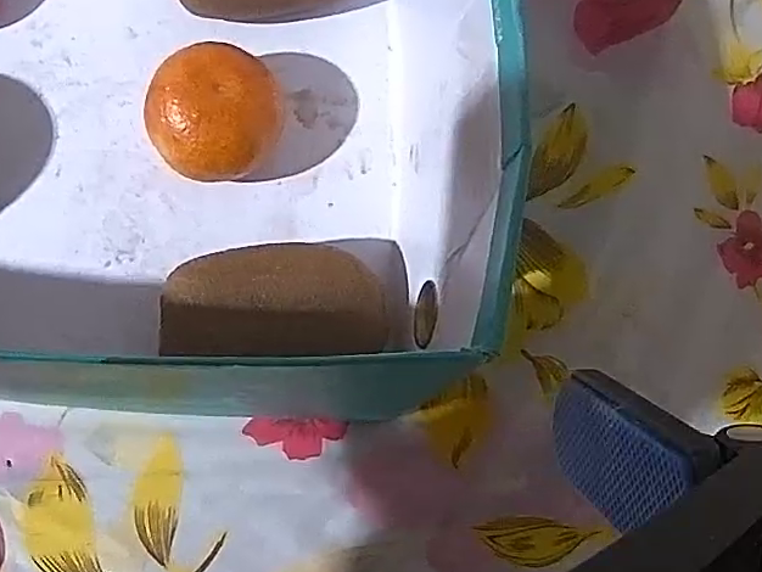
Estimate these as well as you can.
Question: Range to the orange fruit at pixel column 212, row 111?
Answer: Somewhere near 0.281 meters.

Question: To pick up the orange fruit at pixel column 212, row 111, how wide is it across?
Answer: My estimate is 0.044 meters.

